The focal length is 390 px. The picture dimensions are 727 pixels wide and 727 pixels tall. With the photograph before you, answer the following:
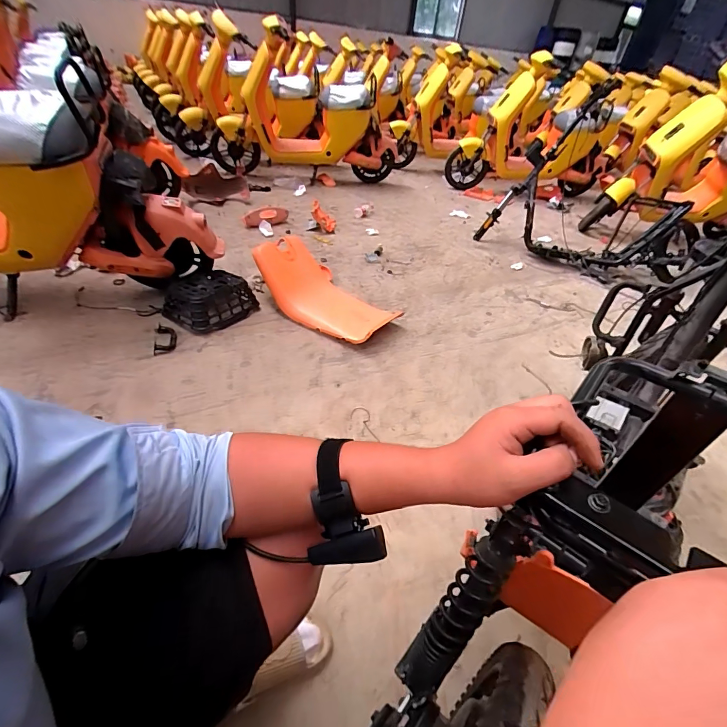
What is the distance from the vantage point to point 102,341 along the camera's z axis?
146.7 cm

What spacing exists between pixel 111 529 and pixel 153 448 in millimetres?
64

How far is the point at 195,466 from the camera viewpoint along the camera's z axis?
0.349 m

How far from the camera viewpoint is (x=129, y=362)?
135.2cm

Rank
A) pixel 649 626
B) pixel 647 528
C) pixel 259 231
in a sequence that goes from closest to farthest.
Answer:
pixel 649 626 < pixel 647 528 < pixel 259 231

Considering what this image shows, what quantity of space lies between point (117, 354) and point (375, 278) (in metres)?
1.300

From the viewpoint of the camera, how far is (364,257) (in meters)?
2.342

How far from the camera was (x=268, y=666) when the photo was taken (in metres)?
0.659

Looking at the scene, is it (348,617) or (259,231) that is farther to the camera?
(259,231)

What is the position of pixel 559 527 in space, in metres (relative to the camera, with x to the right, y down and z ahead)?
(0.157, 0.132, 0.312)

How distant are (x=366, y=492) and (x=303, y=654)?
53.9 centimetres

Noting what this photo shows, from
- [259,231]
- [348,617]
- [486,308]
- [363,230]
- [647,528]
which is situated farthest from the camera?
[363,230]

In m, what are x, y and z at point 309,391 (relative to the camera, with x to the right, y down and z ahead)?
(-0.190, 0.099, 1.359)

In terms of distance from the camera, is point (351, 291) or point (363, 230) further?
point (363, 230)

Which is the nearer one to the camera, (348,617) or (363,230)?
(348,617)

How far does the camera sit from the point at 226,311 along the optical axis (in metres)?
1.619

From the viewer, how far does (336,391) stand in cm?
136.2

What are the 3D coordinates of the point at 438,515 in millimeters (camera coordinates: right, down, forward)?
(200, 408, 1039)

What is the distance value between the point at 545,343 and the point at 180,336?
1.573 metres

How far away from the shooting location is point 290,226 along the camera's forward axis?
8.752 feet

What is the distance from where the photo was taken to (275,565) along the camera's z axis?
390 mm

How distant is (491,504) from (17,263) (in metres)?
1.773

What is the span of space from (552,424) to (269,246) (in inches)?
64.39
